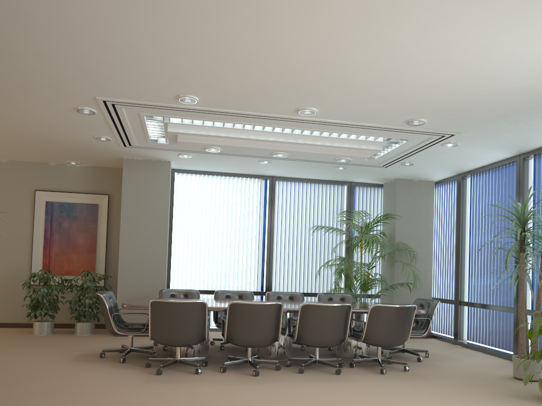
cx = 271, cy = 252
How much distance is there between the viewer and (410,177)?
883 cm

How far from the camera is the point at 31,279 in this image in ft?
26.3

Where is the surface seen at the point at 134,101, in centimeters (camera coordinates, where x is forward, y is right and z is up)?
(517, -151, 168)

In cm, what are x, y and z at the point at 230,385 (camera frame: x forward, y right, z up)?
(487, -42, -139)

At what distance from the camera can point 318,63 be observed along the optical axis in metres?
4.08

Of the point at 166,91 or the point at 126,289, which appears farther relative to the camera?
the point at 126,289

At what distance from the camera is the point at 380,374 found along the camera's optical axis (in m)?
5.67

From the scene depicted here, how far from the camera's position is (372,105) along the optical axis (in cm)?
507

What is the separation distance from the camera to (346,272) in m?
9.20

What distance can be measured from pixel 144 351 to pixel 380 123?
163 inches

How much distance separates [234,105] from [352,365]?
11.4 feet

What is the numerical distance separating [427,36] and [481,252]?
5221mm

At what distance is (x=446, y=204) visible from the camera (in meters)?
9.00

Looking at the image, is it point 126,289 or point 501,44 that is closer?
point 501,44

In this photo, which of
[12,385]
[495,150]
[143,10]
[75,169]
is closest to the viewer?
[143,10]

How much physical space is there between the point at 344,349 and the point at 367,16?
4.48 meters

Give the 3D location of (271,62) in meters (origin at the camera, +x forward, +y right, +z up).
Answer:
(4.09, 0.00, 1.67)

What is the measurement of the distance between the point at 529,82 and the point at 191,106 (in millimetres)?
3430

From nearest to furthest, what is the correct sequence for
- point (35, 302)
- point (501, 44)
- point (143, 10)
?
point (143, 10) < point (501, 44) < point (35, 302)

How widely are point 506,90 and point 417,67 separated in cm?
109

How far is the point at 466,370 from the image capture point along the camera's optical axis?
19.8 feet

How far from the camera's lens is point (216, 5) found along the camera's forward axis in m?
3.22
